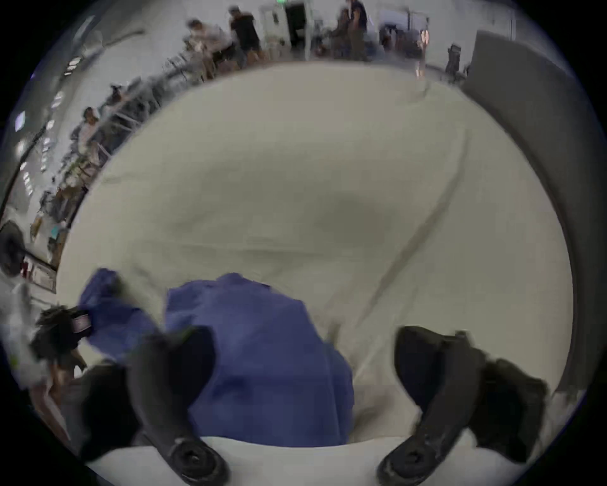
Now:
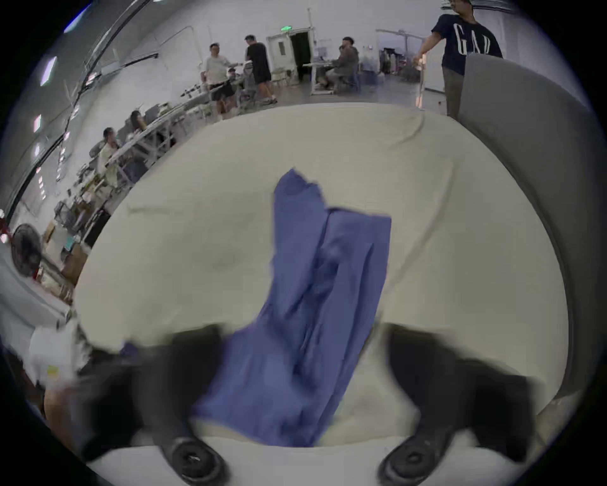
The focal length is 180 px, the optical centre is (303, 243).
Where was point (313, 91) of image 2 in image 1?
[307, 59]
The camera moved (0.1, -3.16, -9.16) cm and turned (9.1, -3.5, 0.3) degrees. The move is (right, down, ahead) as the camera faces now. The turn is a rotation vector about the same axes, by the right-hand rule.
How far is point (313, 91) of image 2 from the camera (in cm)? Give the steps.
Match in image 1: (307, 59)
Lens distortion: too large to triangulate
Estimated depth: about 303.5 cm
